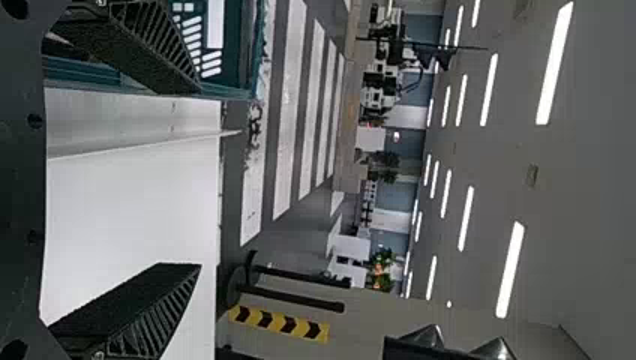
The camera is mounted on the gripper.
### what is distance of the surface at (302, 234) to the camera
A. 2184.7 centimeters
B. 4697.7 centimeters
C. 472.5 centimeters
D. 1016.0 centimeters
C. 472.5 centimeters

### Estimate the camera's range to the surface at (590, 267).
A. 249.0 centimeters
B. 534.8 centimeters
A. 249.0 centimeters

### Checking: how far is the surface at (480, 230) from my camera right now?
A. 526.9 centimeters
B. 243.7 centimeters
A. 526.9 centimeters

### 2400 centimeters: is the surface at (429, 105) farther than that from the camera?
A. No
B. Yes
A. No

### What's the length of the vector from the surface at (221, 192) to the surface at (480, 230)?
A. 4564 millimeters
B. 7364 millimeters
A. 4564 millimeters

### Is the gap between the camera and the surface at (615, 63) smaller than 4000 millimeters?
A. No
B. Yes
B. Yes

